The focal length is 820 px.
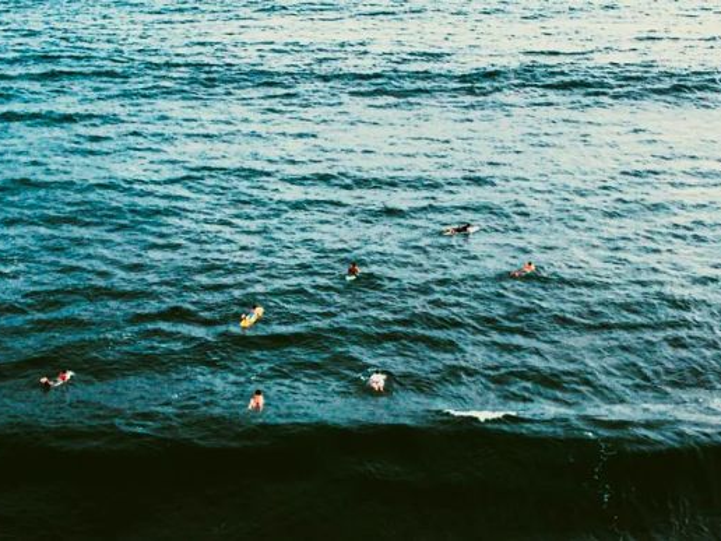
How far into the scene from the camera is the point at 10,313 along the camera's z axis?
3660 cm

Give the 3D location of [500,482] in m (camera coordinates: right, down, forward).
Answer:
(4.90, 7.43, 29.15)

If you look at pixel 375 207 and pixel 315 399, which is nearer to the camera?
pixel 315 399

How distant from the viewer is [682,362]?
3589cm

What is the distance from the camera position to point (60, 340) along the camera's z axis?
34739 mm

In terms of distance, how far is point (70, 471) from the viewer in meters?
28.1

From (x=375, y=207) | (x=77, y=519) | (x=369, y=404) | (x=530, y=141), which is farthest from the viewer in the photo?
(x=530, y=141)

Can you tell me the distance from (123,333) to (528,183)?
3051 centimetres

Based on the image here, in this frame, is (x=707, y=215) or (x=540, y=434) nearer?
(x=540, y=434)

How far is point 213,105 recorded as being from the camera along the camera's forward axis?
70150 mm

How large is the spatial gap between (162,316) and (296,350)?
21.8 feet

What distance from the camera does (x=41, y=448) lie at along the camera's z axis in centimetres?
2858

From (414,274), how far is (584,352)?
1012 cm

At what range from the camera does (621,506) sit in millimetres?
28621

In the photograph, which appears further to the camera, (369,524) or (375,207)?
(375,207)

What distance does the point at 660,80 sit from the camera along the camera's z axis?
79459mm

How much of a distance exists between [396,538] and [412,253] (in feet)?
68.0

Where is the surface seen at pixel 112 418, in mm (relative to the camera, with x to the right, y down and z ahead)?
(-9221, 5510, 30186)

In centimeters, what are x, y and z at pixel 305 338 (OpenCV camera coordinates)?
(-243, 301, 3614)

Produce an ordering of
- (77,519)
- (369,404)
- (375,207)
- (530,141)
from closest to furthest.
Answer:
(77,519), (369,404), (375,207), (530,141)

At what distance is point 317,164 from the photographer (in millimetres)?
57423

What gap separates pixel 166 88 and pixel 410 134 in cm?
2452

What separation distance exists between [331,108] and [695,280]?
119ft
